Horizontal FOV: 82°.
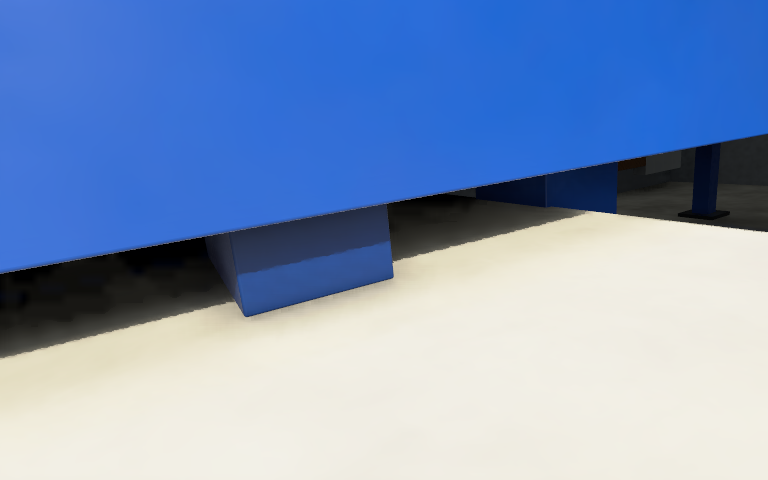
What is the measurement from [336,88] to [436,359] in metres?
0.131

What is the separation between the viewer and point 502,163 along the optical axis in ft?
0.854

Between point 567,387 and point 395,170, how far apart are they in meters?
0.128

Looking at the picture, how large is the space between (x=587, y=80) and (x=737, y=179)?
5860 millimetres

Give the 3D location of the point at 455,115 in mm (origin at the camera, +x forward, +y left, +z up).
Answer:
(239, -39, 68)

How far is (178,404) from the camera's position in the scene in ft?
0.571

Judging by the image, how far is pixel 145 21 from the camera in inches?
6.59

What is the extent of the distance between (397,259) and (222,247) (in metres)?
0.129

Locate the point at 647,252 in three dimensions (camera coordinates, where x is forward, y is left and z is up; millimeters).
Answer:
(297, -178, -8)

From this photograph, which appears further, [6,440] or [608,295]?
[608,295]

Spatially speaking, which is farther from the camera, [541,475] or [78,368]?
[78,368]

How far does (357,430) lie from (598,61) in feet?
0.882

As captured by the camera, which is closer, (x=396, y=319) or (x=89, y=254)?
(x=89, y=254)

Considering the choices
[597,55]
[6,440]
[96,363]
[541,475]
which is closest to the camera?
[541,475]

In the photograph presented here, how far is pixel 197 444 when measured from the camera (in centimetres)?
14.9

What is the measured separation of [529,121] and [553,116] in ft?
0.067

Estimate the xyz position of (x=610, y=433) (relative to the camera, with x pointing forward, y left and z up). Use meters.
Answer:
(0.134, -0.069, -0.059)

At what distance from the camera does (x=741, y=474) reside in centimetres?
11.5

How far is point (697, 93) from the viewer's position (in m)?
0.339

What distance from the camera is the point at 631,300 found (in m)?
0.226

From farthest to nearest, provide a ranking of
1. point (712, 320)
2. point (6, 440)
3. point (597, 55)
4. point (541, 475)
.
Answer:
point (597, 55) → point (712, 320) → point (6, 440) → point (541, 475)

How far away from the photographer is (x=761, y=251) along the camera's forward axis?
0.277 metres

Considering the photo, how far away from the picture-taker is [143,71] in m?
0.170
